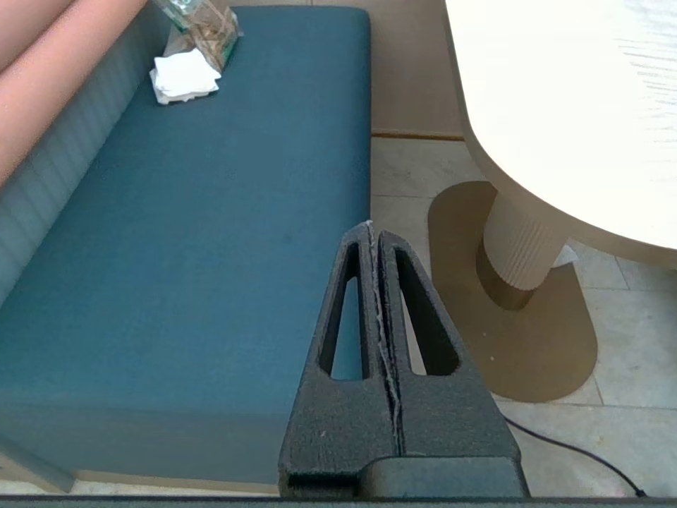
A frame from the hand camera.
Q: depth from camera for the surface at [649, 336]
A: about 44.5 inches
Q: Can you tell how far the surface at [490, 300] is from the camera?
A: about 45.5 inches
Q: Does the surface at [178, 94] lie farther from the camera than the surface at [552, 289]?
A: no
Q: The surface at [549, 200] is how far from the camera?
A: about 14.0 inches
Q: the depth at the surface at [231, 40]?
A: about 43.3 inches
